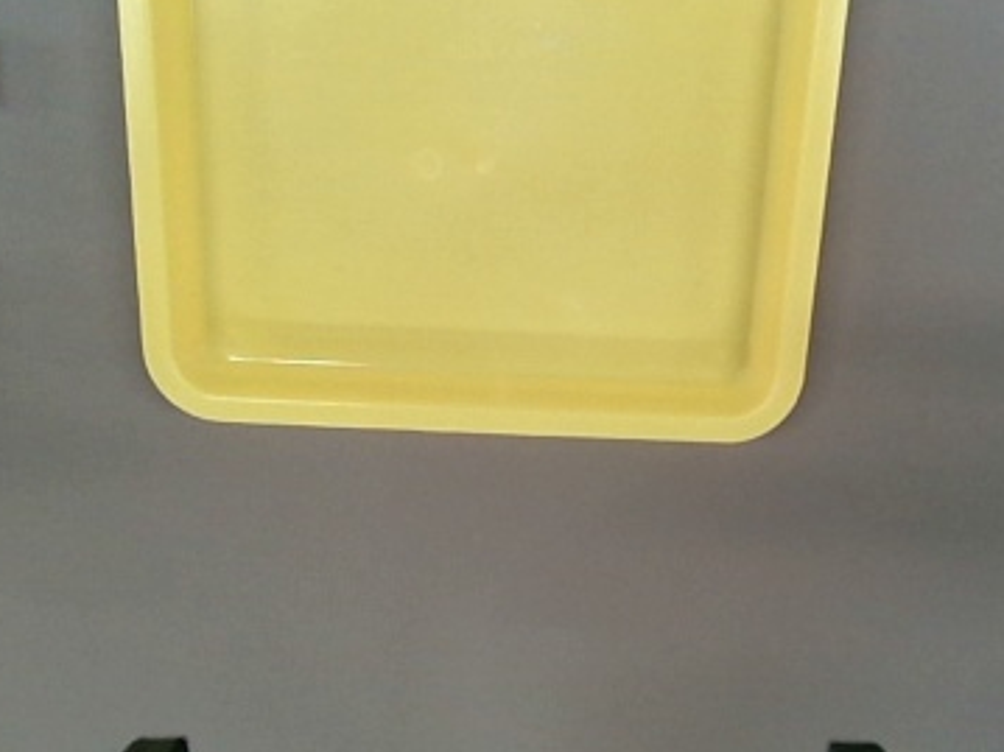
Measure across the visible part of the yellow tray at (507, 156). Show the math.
Actual size ≈ 33.2 cm
Edge pixels: (127, 135), (828, 174)
Size in the image = √((828 - 127)² + (174 - 135)²) = 702 px
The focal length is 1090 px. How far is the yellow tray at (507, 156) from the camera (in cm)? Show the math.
Distance from the camera = focal length × actual size / size in the image = 1090 × 33.2 / 702 = 51.5 cm
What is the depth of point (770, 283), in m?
0.553
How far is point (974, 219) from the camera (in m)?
0.555
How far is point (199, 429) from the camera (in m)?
0.579
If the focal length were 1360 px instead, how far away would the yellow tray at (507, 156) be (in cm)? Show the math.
Distance from the camera = focal length × actual size / size in the image = 1360 × 33.2 / 702 = 64.3 cm
